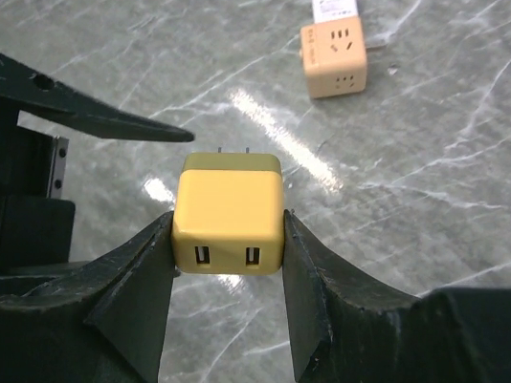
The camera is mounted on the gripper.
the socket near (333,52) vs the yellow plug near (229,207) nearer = yellow plug
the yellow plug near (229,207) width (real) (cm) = 3.8
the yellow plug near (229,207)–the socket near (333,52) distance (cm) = 26.2
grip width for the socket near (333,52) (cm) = 5.7
